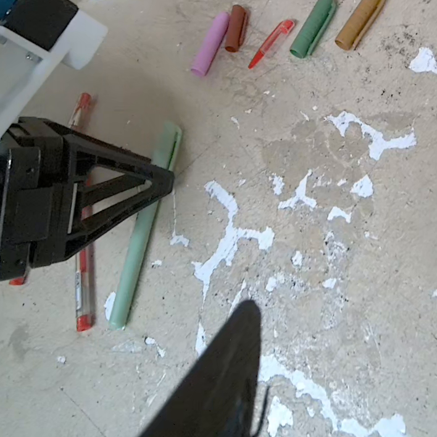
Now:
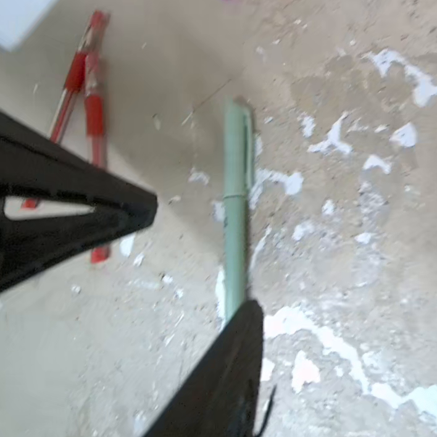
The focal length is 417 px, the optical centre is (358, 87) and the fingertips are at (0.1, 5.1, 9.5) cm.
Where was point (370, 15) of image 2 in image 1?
[329, 83]
